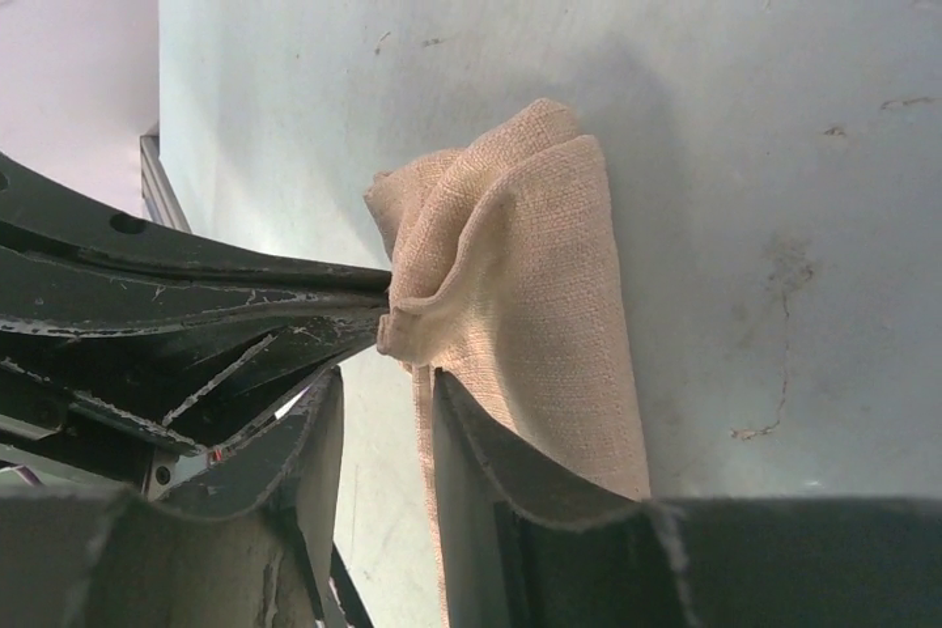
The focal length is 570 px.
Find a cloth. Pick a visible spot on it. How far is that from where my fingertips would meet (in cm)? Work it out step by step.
Where the fingertips would meet: at (387, 378), depth ≈ 14.9 cm
Cloth: at (491, 212), depth ≈ 12.7 cm
Ahead = object depth - fingertip depth = 12.7 - 14.9 = -2.2 cm
Right of the fingertips ≈ 2.4 cm
Down from the fingertips ≈ -4.0 cm
Total distance = √(ahead² + right² + down²) = √((-2.2)² + 2.4² + (-4.0)²) = 5.2 cm
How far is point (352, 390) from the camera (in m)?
0.268
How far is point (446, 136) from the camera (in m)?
0.178
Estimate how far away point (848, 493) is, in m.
0.099
